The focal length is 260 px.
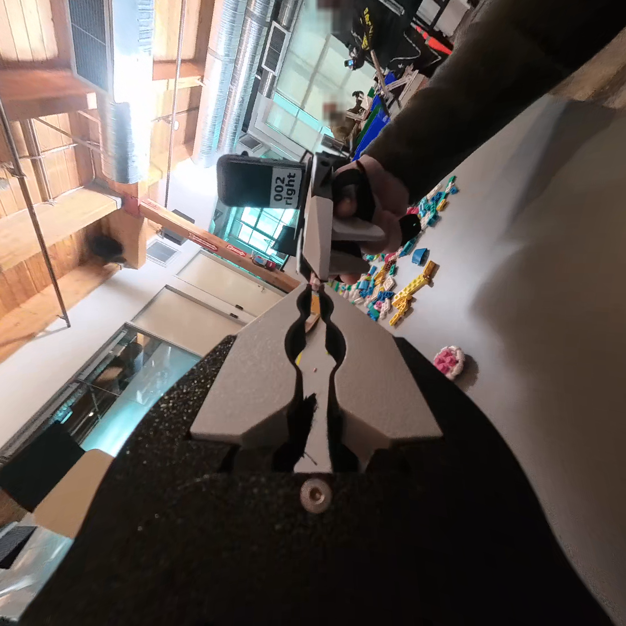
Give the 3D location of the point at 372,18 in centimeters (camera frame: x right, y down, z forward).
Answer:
(46.2, -230.4, 205.2)

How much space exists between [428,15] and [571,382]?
6311 mm

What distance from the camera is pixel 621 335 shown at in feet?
0.40

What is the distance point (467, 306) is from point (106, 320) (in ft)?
15.53

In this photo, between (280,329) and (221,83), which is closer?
(280,329)

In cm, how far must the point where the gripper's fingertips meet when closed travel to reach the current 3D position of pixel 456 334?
13.7

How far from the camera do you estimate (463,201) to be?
30.5cm

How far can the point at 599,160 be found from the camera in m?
0.17

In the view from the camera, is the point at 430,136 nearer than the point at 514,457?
No

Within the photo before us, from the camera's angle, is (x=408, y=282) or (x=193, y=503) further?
(x=408, y=282)

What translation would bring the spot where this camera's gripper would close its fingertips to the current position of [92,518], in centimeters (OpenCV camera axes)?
(-4.2, 5.4, -10.2)

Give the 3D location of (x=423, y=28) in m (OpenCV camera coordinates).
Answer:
(1.200, -3.088, 2.848)

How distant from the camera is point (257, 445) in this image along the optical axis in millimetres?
66

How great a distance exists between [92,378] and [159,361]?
768 millimetres

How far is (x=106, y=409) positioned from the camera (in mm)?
3303

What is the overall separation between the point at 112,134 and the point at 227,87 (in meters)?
2.60

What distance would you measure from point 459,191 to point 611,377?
10.91 inches

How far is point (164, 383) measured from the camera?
3.73 meters

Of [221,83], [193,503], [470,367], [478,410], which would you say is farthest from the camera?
[221,83]

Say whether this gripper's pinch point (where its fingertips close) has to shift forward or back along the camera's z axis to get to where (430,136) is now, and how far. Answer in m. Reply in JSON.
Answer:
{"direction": "forward", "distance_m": 0.082}

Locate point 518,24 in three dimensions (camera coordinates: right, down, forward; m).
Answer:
(0.153, -0.214, 0.195)

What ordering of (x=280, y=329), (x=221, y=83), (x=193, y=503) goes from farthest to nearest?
(x=221, y=83) > (x=280, y=329) > (x=193, y=503)

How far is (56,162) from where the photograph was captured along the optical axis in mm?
2867

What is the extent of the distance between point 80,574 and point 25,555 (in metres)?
4.07

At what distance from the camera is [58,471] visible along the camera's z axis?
1191 millimetres

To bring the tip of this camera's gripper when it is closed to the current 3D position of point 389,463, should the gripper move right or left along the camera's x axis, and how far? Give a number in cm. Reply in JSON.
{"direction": "right", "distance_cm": 1.7}

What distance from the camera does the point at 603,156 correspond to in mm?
172
